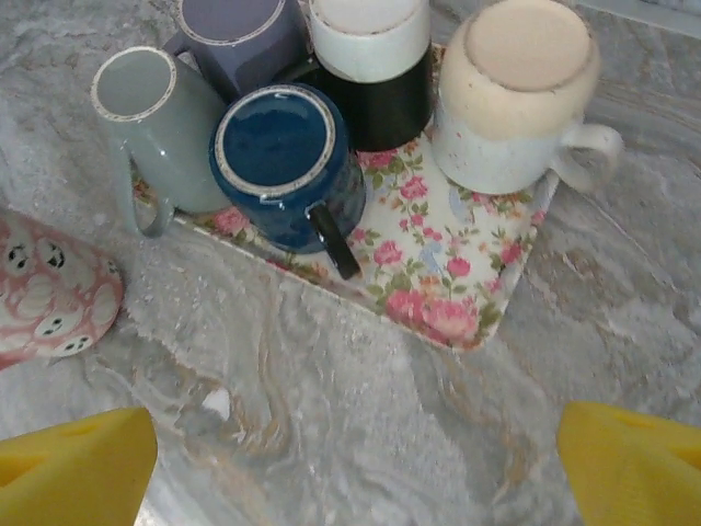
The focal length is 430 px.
Suppose a hand presses on the camera-view right side of the purple mug seen at (234,33) and shoves it sideways; will the purple mug seen at (234,33) go toward the gripper or away from the gripper?
(A) toward the gripper
(B) away from the gripper
Answer: B
If the purple mug seen at (234,33) is going to bump into the white-and-black mug seen at (370,55) by moving sideways, it has to move which way in the picture, right or left?
(A) left
(B) right
Answer: B
If I put my fingers on the right side of the cream mug seen at (515,93), from the camera's view, are they between the cream mug seen at (515,93) and the white-and-black mug seen at (370,55)?
(A) no
(B) yes
Answer: A
To bring the cream mug seen at (515,93) and the gripper together by moving only the gripper, which way should it go in the camera view: right or left?
(A) left
(B) right
Answer: B
